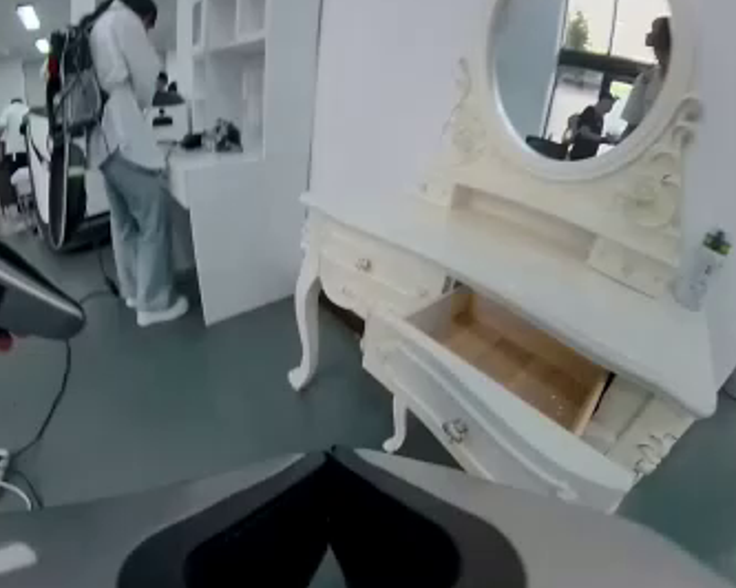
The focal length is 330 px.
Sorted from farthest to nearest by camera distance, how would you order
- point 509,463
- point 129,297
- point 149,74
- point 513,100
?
1. point 129,297
2. point 149,74
3. point 513,100
4. point 509,463

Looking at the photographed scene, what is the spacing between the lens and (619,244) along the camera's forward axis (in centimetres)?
59.6

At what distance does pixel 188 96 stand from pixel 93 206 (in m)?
1.116

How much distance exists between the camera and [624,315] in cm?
50.0

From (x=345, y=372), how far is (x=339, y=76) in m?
1.217

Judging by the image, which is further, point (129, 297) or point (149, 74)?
point (129, 297)

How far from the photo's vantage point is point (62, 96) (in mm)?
786

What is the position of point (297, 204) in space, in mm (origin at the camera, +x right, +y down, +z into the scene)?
(-336, -430, 1537)

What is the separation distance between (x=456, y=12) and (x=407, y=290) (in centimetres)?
84.8

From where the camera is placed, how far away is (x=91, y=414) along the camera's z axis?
95.6 cm

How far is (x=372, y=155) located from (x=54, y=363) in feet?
5.320

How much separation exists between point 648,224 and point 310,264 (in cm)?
85.7

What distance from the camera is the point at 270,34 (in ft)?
3.526

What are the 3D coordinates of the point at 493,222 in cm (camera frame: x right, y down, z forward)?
(33.2, -18.7, 84.1)

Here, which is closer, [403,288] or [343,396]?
[403,288]

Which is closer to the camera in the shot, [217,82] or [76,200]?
[76,200]

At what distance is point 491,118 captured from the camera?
2.674 ft

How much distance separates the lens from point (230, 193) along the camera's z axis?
4.214 ft

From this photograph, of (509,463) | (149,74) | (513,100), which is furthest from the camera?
(149,74)

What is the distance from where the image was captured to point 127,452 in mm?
882

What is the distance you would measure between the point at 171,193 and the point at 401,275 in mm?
1162

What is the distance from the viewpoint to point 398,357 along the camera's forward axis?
46.4cm

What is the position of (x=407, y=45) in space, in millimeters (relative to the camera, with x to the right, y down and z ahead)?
(143, -821, 950)
